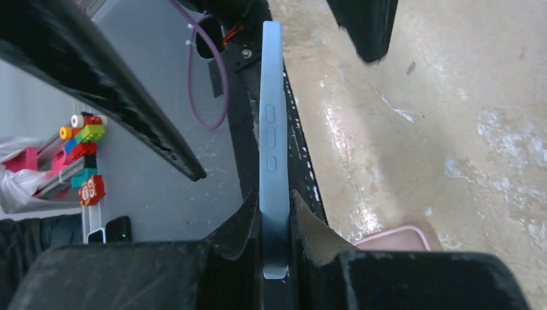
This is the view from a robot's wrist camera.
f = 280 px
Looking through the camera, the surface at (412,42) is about 30 centimeters away.
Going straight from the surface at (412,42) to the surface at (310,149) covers 16 centimeters.
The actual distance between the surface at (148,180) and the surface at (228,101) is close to 23 centimeters.
